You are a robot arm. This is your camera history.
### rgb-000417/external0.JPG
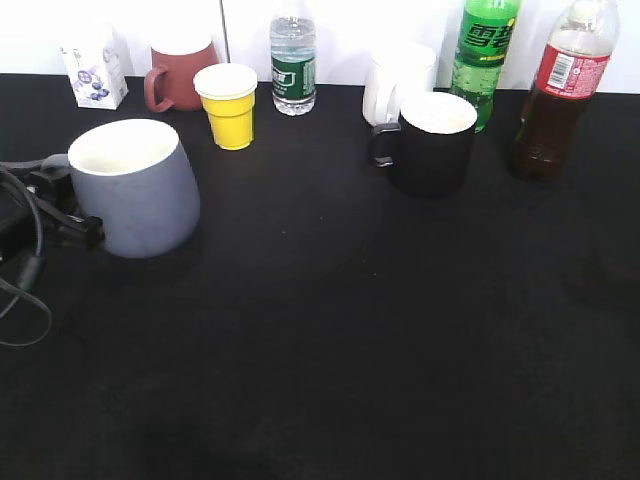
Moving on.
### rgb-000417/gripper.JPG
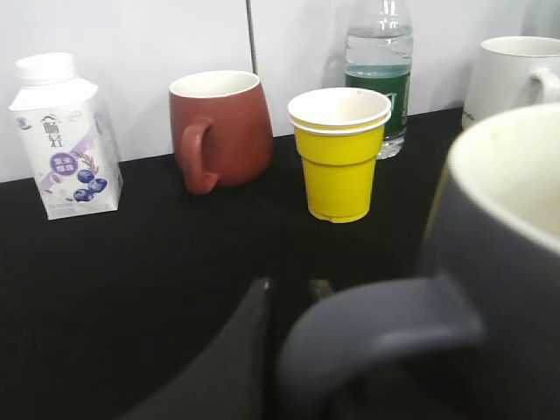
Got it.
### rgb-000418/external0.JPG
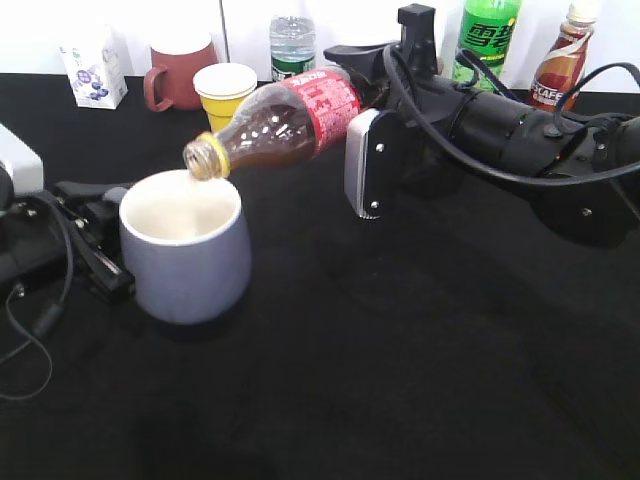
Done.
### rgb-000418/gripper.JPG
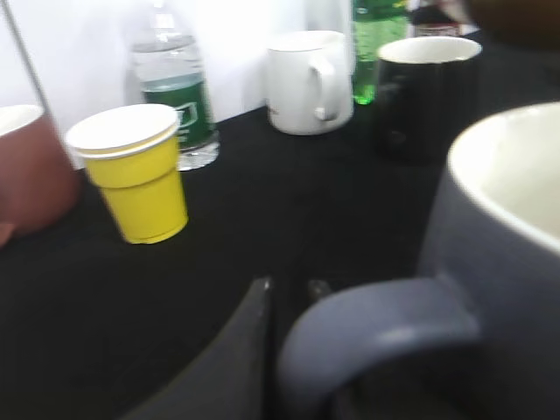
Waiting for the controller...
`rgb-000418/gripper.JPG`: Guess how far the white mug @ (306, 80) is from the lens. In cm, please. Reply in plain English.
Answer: Along the camera's viewing axis, the white mug @ (306, 80) is 41.0 cm out.
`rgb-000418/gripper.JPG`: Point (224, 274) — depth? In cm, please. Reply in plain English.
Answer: The photo places point (224, 274) at a depth of 27.0 cm.
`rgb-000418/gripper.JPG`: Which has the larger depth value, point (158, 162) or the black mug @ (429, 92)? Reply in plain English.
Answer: From the camera's viewpoint, the farther of point (158, 162) and the black mug @ (429, 92) is the black mug @ (429, 92).
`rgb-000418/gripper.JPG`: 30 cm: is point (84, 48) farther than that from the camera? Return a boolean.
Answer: true
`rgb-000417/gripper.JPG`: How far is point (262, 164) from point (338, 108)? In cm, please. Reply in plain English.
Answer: A string stretched from point (262, 164) to point (338, 108) would measure 8.9 cm.
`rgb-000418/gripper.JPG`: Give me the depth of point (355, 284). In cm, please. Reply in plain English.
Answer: The distance between the camera and point (355, 284) comes out to 24.8 cm.
